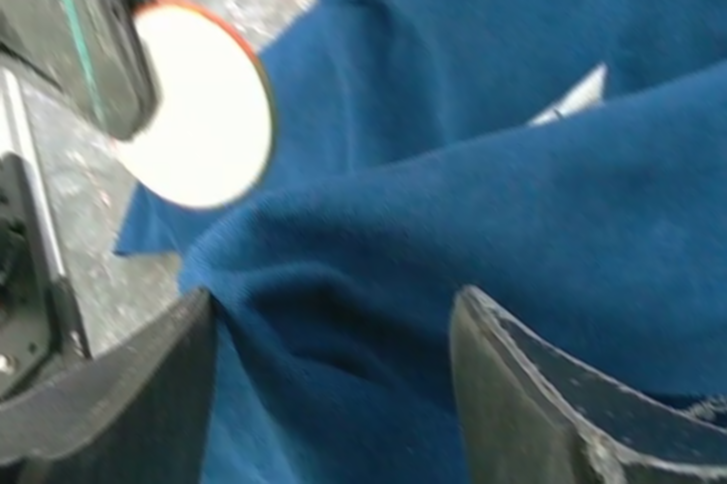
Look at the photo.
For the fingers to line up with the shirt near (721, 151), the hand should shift 9 centimeters to the right.
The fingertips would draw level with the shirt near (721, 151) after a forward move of 4 centimeters.
